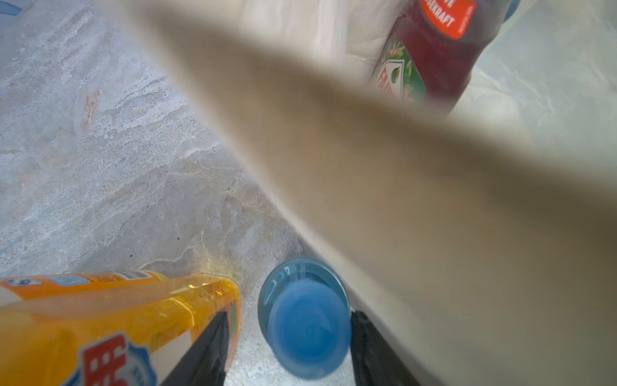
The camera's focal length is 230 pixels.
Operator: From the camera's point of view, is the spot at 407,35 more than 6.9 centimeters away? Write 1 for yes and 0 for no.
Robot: 1
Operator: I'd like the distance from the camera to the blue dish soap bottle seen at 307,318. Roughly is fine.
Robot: about 8 centimeters
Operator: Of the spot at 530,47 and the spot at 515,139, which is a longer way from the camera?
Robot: the spot at 515,139
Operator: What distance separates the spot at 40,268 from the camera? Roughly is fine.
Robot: about 23 centimeters
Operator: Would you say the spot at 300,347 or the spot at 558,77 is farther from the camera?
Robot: the spot at 558,77
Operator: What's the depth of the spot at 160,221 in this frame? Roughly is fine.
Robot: about 25 centimeters
